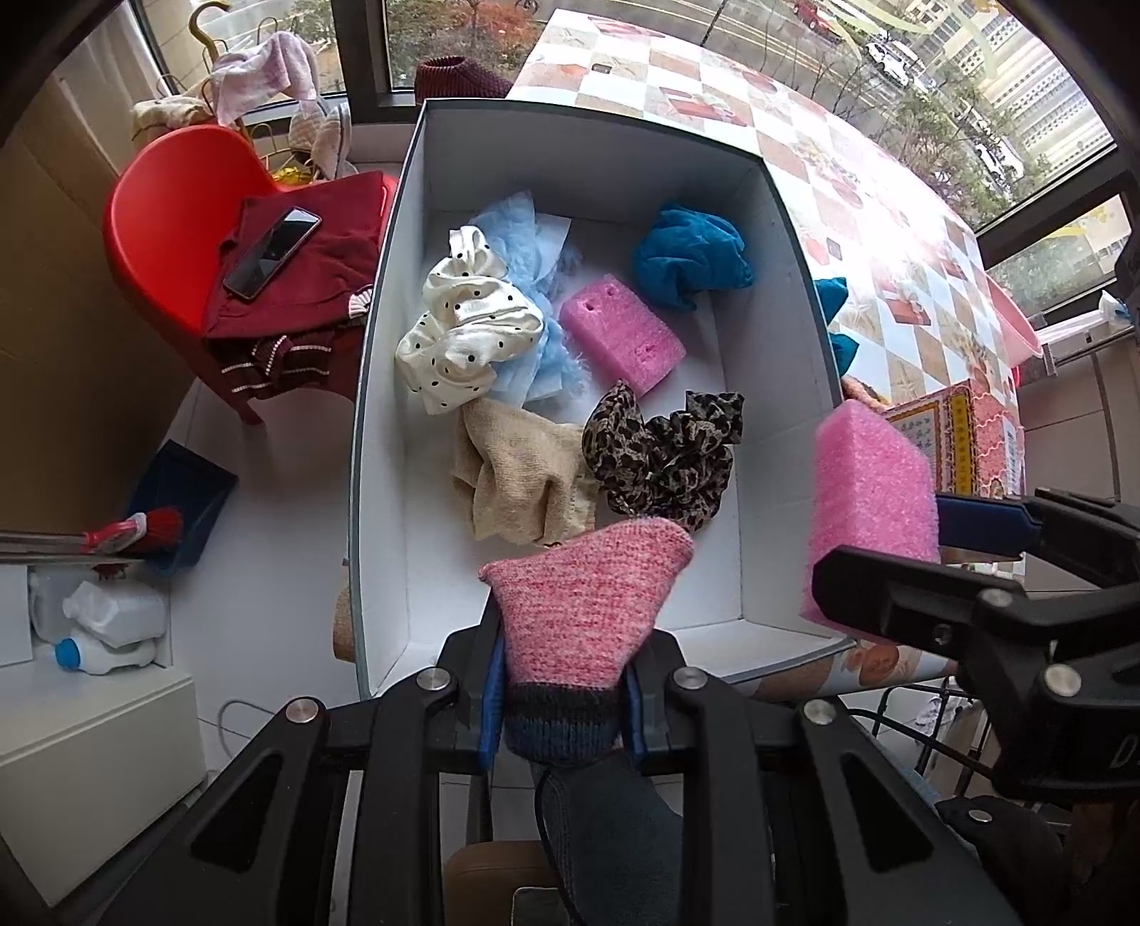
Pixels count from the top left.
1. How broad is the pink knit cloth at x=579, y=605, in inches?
1.5 in
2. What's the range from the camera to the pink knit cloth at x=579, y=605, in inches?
3.4 in
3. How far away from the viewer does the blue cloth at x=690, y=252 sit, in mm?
216 mm
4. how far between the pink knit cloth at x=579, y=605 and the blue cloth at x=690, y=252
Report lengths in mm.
216 mm
